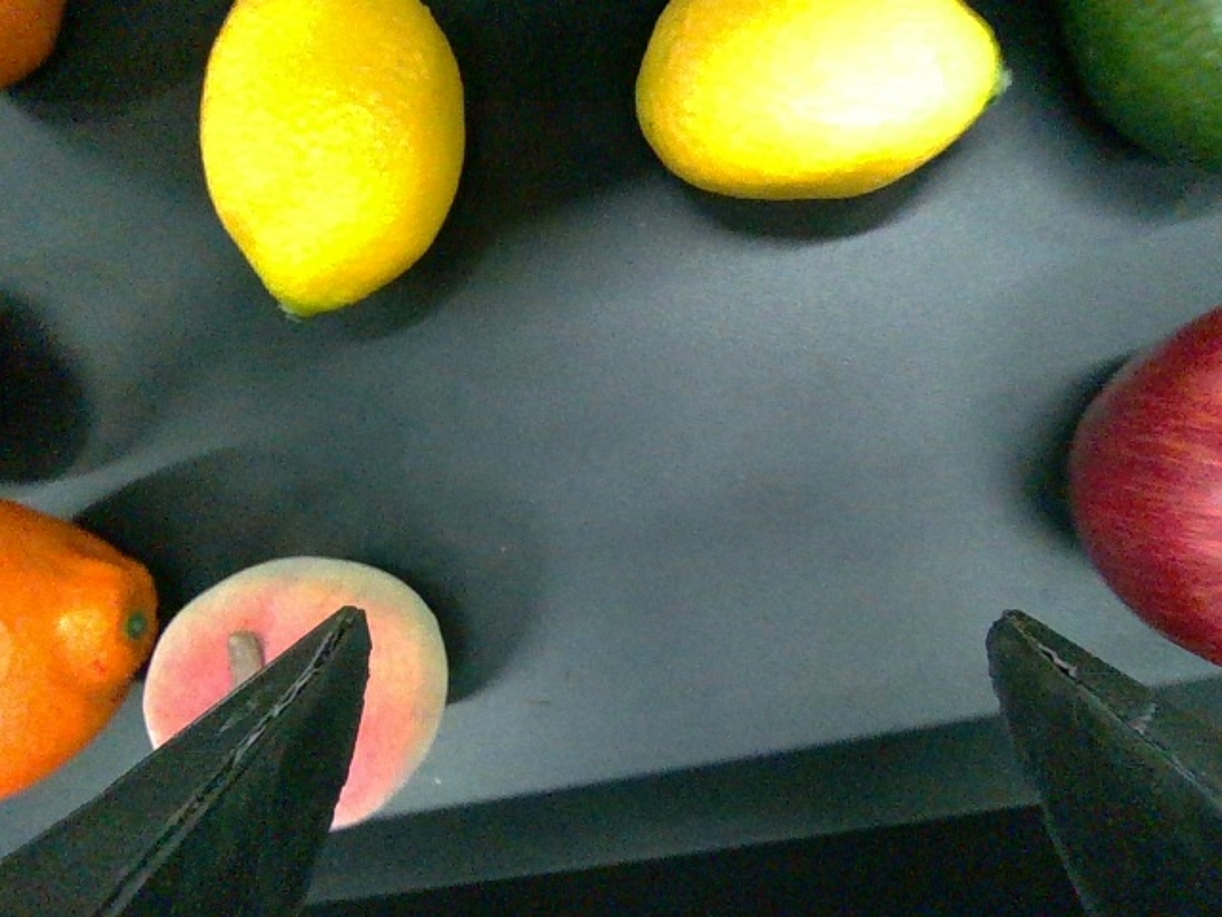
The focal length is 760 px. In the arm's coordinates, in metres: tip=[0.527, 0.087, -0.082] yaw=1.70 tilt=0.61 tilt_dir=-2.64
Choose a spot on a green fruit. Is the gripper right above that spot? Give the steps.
Green fruit: at (1146, 65)
Spot straight below the gripper: (739, 561)
Gap right in the picture ≈ 0.087 m
Gap up in the picture ≈ 0.111 m
Picture right, in the arm's axes = (cos(yaw), sin(yaw)) = (cos(1.70), sin(1.70)) = (-0.129, 0.992)
Picture up, in the arm's axes = (-sin(yaw), cos(yaw)) = (-0.992, -0.129)
Move = gap right × picture right + gap up × picture up = 0.087 × (-0.129, 0.992) + 0.111 × (-0.992, -0.129) = (-0.121, 0.072) m
Target = tip + move = (0.527, 0.087) + (-0.121, 0.072) = (0.406, 0.159) m
Distance to move = √((-0.121)² + 0.072²) = 0.141 m
Lined up (within 0.02 m)? 0.141 ≥ 0.02, so no
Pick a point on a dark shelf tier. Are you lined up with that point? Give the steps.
Dark shelf tier: at (726, 480)
Spot straight below the gripper: (739, 561)
Gap right in the picture ≈ -0.003 m
Gap up in the picture ≈ 0.024 m
Picture right, in the arm's axes = (cos(yaw), sin(yaw)) = (cos(1.70), sin(1.70)) = (-0.129, 0.992)
Picture up, in the arm's axes = (-sin(yaw), cos(yaw)) = (-0.992, -0.129)
Move = gap right × picture right + gap up × picture up = -0.003 × (-0.129, 0.992) + 0.024 × (-0.992, -0.129) = (-0.023, -0.006) m
Target = tip + move = (0.527, 0.087) + (-0.023, -0.006) = (0.504, 0.081) m
Distance to move = √((-0.023)² + (-0.006)²) = 0.024 m
Lined up (within 0.02 m)? 0.024 ≥ 0.02, so no
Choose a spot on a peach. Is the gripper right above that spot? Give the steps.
Peach: at (390, 684)
Spot straight below the gripper: (739, 561)
Gap right in the picture ≈ -0.091 m
Gap up in the picture ≈ -0.035 m
Picture right, in the arm's axes = (cos(yaw), sin(yaw)) = (cos(1.70), sin(1.70)) = (-0.129, 0.992)
Picture up, in the arm's axes = (-sin(yaw), cos(yaw)) = (-0.992, -0.129)
Move = gap right × picture right + gap up × picture up = -0.091 × (-0.129, 0.992) + (-0.035) × (-0.992, -0.129) = (0.046, -0.086) m
Target = tip + move = (0.527, 0.087) + (0.046, -0.086) = (0.573, 0.001) m
Distance to move = √(0.046² + (-0.086)²) = 0.098 m
Lined up (within 0.02 m)? 0.098 ≥ 0.02, so no
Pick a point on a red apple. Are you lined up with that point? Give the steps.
Red apple: at (1156, 488)
Spot straight below the gripper: (739, 561)
Gap right in the picture ≈ 0.085 m
Gap up in the picture ≈ 0.021 m
Picture right, in the arm's axes = (cos(yaw), sin(yaw)) = (cos(1.70), sin(1.70)) = (-0.129, 0.992)
Picture up, in the arm's axes = (-sin(yaw), cos(yaw)) = (-0.992, -0.129)
Move = gap right × picture right + gap up × picture up = 0.085 × (-0.129, 0.992) + 0.021 × (-0.992, -0.129) = (-0.032, 0.082) m
Target = tip + move = (0.527, 0.087) + (-0.032, 0.082) = (0.495, 0.169) m
Distance to move = √((-0.032)² + 0.082²) = 0.088 m
Lined up (within 0.02 m)? 0.088 ≥ 0.02, so no
